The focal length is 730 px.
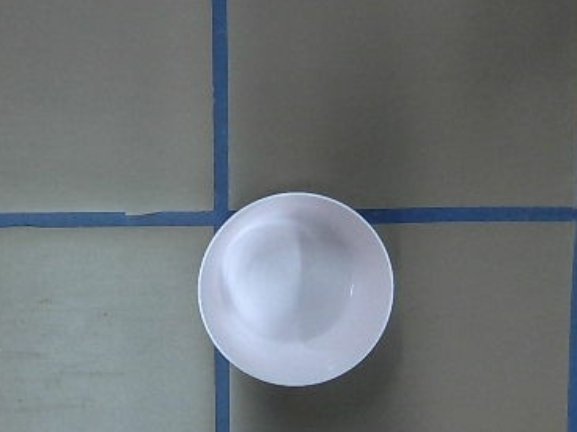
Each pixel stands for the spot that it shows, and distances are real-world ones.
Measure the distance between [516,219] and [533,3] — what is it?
0.459 feet

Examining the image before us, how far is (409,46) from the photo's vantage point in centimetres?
48.8

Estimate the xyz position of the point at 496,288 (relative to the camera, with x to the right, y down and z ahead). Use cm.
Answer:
(13.8, 4.9, 50.3)

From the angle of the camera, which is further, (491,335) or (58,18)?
(491,335)

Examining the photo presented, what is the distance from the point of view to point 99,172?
0.475 m

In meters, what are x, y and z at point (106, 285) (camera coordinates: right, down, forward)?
(-0.122, 0.046, 0.480)

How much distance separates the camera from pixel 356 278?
0.481 metres

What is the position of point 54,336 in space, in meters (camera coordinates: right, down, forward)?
(-0.158, 0.082, 0.479)

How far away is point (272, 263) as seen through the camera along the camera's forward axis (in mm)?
484

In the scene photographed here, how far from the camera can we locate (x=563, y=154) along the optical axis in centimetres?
50.1

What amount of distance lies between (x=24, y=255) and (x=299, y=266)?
18.4 cm

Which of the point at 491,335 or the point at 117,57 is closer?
the point at 117,57

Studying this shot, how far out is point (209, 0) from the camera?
1.557 feet

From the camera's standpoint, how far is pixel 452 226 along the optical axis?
0.498m

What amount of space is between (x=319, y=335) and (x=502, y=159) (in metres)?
0.167

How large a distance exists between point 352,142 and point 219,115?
0.090 meters

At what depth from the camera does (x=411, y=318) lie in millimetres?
499

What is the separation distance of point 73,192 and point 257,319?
0.149 meters

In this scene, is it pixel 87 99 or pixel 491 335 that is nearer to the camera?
pixel 87 99

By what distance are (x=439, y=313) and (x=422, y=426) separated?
7.9 cm

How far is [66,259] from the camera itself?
0.476 m
